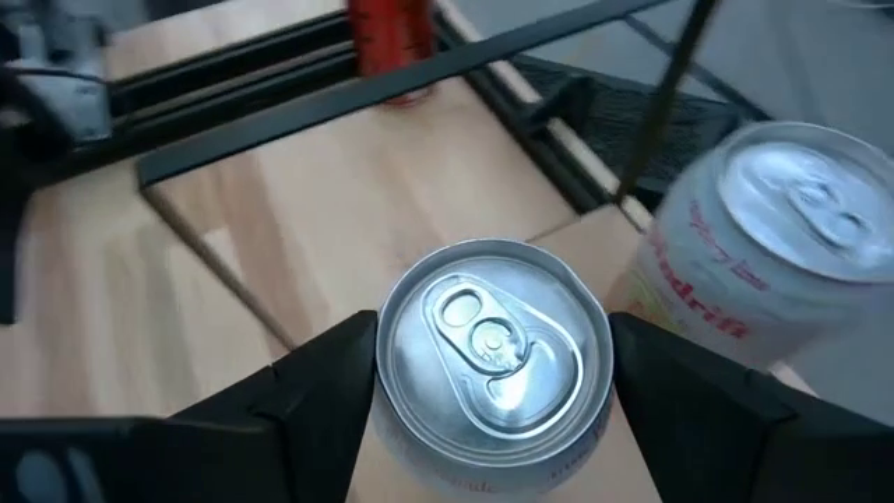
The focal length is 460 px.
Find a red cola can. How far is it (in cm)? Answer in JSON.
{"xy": [393, 27], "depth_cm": 33.4}
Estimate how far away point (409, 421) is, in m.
0.10
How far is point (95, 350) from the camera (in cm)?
26.4
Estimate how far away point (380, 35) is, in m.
0.34
